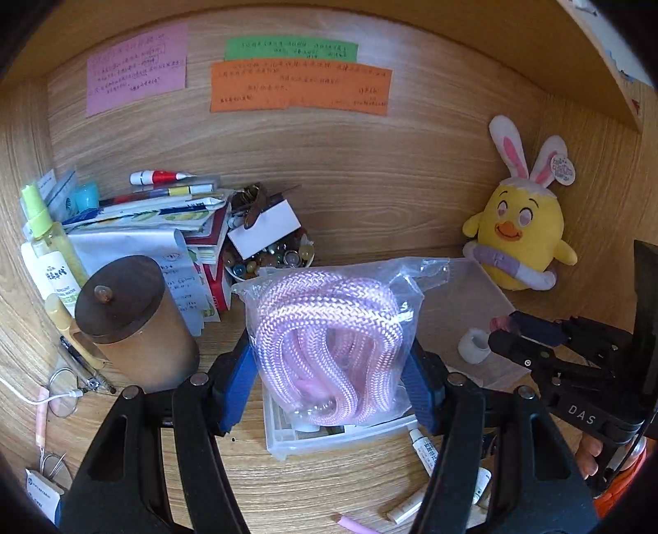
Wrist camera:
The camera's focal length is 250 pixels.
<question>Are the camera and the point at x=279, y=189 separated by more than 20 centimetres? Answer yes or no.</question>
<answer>yes</answer>
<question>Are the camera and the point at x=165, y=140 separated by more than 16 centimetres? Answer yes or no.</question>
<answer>yes</answer>
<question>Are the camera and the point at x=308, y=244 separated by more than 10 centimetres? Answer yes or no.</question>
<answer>yes</answer>
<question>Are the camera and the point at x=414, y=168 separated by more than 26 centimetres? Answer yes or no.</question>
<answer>yes</answer>
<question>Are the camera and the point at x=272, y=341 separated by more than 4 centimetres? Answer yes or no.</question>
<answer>yes</answer>
